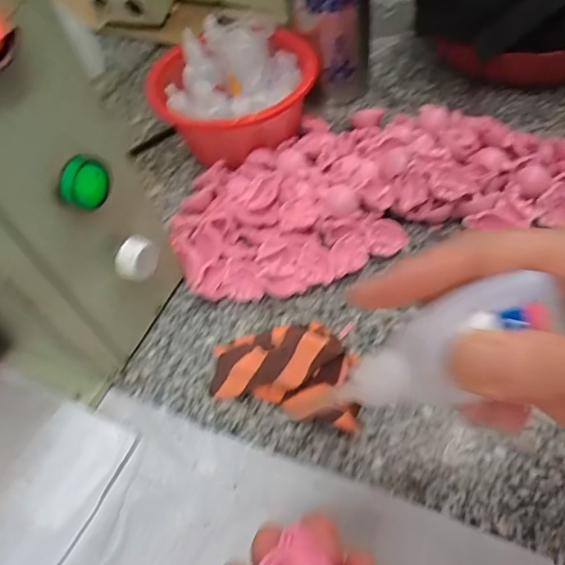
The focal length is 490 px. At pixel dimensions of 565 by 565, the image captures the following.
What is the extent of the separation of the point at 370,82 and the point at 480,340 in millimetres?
471

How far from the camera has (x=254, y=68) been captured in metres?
0.455

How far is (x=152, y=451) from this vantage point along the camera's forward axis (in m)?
0.313

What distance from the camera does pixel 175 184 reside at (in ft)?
1.550

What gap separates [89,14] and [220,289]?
0.507m

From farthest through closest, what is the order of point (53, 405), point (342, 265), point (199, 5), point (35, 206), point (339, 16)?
1. point (199, 5)
2. point (339, 16)
3. point (342, 265)
4. point (53, 405)
5. point (35, 206)

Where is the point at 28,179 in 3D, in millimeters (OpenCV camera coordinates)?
(-125, -50, 247)

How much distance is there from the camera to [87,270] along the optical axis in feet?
0.989

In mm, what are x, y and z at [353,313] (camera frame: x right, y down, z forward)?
(53, 23, 360)

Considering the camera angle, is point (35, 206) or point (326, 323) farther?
point (326, 323)

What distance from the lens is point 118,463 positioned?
0.309m

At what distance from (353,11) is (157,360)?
353 mm

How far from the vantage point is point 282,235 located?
0.387 meters

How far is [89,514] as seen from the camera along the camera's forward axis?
0.292m

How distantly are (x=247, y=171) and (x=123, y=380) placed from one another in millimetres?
209

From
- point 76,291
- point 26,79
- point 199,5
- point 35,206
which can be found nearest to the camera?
point 26,79

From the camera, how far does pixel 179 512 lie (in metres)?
0.287

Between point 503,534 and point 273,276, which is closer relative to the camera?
point 503,534

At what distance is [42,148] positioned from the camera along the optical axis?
0.248 meters

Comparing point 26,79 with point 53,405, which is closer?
point 26,79

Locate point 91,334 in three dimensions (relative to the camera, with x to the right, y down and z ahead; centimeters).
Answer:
(-12.3, 3.4, 31.8)

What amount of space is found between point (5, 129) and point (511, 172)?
357mm

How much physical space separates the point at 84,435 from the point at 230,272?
15.1 cm
